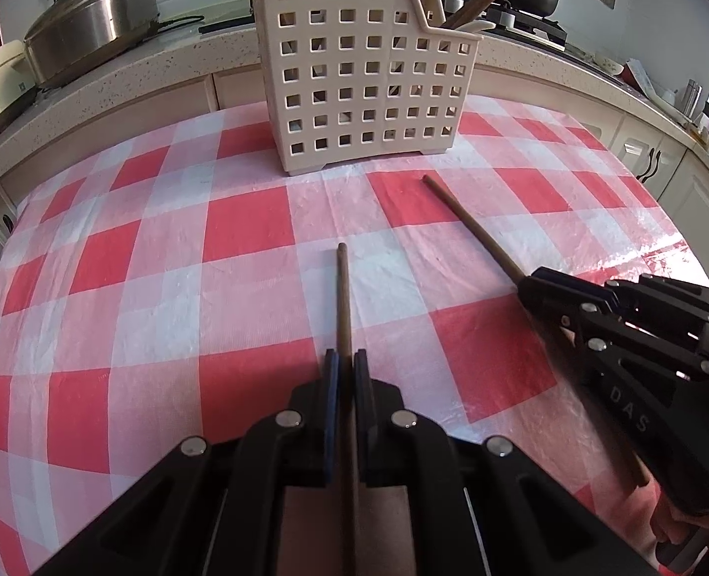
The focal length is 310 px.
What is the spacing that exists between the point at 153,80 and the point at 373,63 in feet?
0.74

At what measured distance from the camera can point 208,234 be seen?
0.17 metres

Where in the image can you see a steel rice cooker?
[93,22]

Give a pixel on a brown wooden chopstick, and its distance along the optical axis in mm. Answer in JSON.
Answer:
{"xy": [344, 301], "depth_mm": 148}

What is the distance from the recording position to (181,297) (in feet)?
0.49

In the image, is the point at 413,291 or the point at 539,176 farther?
the point at 539,176

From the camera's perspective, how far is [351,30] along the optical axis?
0.13 m

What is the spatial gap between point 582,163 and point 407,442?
1.197 feet

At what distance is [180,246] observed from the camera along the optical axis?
0.17 meters

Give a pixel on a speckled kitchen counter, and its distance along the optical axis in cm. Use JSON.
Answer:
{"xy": [148, 81], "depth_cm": 20.2}

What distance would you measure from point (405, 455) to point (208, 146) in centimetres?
28.1

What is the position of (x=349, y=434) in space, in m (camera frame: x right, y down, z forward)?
(-0.002, 0.059, 0.114)

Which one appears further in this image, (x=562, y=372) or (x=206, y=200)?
(x=206, y=200)

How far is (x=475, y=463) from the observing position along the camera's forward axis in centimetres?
6.5

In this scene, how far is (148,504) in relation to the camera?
0.140 feet

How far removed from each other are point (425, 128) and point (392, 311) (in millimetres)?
149

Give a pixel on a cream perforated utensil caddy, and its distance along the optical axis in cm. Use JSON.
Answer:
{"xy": [357, 72], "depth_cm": 15.5}

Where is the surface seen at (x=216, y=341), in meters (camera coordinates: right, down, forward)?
(-0.066, 0.026, 0.136)

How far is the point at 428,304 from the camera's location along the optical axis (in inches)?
5.93

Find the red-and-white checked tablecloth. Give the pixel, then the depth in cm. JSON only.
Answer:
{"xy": [148, 281], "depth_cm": 15.3}

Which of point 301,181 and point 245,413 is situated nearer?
point 245,413

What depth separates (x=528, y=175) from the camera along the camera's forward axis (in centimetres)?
22.8
